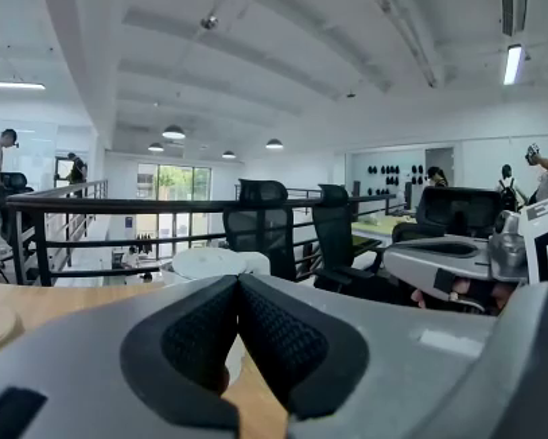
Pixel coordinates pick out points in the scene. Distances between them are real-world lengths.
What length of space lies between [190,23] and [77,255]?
388.0 cm

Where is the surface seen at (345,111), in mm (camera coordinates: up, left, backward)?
(2891, -2081, -5036)

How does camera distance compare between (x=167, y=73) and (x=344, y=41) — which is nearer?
(x=344, y=41)

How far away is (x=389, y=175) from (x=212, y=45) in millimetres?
5823

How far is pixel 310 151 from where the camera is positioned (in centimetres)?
575.9

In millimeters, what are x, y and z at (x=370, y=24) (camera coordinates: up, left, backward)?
(2816, -1656, -2120)

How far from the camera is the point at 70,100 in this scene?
2.512 m

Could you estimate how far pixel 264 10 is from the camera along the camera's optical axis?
76.06 inches

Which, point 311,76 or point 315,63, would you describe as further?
point 311,76

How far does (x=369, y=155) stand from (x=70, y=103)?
8.079 meters

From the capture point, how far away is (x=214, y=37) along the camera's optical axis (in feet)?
8.126

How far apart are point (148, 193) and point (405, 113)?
7.363 meters

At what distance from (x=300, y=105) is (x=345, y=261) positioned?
5.436 metres

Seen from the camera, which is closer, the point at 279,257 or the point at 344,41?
the point at 279,257

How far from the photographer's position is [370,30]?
7.375ft

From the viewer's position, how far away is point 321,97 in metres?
4.974

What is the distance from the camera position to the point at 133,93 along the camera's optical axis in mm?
3653

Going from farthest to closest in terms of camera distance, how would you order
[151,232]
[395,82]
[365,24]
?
[151,232] → [395,82] → [365,24]

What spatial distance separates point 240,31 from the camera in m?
2.396

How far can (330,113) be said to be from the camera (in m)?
5.266

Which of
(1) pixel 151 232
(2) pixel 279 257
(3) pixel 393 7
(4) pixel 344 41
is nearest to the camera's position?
(2) pixel 279 257

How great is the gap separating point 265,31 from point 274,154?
3.973 m

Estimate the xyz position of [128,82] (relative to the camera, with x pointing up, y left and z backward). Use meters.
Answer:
(3.028, 3.319, -3.194)
